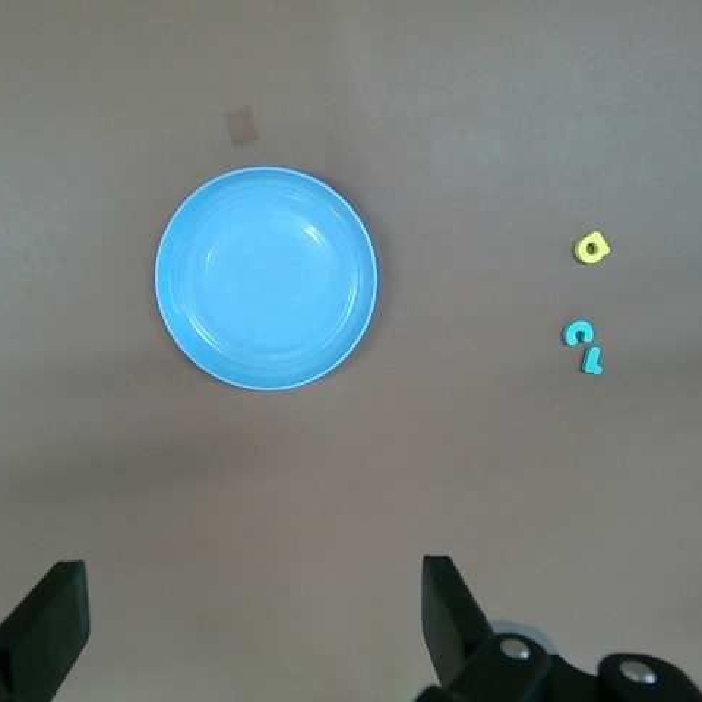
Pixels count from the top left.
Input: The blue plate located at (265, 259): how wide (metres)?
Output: 0.197 m
